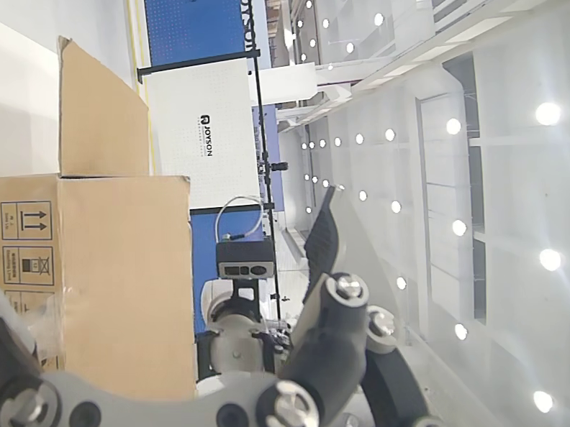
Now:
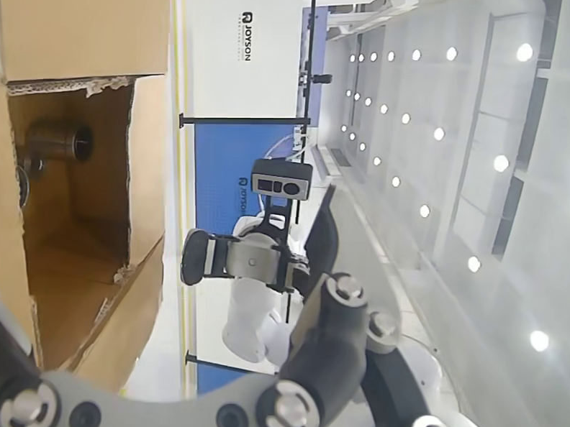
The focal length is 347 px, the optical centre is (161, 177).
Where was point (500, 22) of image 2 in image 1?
[426, 104]
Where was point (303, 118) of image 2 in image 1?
[267, 203]
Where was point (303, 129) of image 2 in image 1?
[269, 213]
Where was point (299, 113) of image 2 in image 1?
[264, 199]
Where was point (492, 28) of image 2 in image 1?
[420, 109]
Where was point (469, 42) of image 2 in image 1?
[403, 123]
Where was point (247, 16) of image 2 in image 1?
[205, 118]
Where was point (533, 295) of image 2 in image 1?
[523, 351]
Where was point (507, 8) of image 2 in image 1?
[429, 92]
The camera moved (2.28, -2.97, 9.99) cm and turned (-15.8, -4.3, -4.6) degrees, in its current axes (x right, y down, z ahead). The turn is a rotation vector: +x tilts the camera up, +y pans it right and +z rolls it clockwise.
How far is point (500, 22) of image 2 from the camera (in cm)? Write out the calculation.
In image 1: (426, 104)
Lens distortion: too large to triangulate
Depth ≈ 413.0 cm
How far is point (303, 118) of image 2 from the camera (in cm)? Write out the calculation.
In image 1: (267, 203)
Lens distortion: small
Without the rotation = (267, 203) rotated by (15.8, 4.3, 4.6) degrees = (299, 116)
Parallax in x = 299 - 303 = -4 px, too small to triangulate
Depth ≈ 294.8 cm
